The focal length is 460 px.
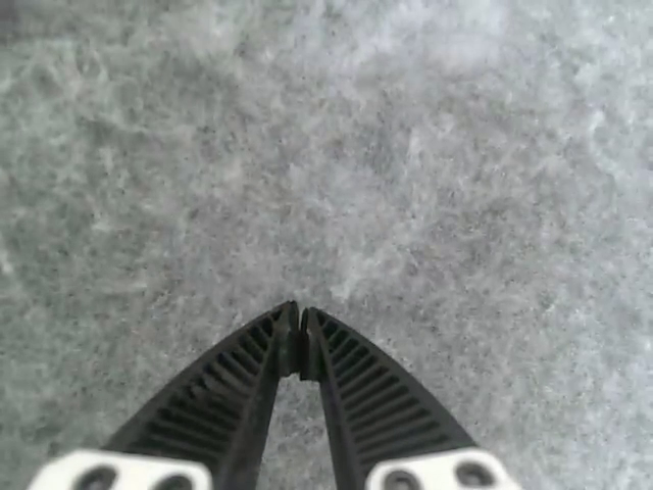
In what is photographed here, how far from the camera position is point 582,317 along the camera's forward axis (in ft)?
0.498

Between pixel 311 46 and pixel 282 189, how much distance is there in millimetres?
44

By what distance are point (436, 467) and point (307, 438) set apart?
0.067 meters

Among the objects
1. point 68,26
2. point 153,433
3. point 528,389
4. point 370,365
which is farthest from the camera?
point 528,389

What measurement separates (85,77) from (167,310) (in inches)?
2.67

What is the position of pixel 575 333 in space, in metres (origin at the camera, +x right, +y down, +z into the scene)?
(0.078, 0.029, 0.151)

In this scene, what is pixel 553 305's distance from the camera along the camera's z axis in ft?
0.493

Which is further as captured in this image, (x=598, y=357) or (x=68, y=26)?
(x=598, y=357)

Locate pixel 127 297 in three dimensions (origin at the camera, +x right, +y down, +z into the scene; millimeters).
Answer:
(-57, 14, 126)

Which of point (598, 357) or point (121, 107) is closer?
point (121, 107)

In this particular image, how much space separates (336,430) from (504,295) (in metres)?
0.081

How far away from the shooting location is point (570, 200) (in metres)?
0.153

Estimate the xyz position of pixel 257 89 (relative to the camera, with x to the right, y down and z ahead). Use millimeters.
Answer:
(-23, -46, 135)

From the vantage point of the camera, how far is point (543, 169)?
15.1cm

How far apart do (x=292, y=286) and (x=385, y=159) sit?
4.8cm

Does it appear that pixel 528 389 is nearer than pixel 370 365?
No

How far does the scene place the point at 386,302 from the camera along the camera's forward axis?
140 millimetres

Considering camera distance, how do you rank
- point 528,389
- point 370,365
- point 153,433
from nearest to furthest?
point 153,433 < point 370,365 < point 528,389

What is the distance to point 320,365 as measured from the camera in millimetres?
112

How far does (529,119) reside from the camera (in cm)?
15.1

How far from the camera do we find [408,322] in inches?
5.54

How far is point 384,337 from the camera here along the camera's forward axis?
13.9 cm

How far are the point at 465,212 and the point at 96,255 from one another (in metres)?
0.108
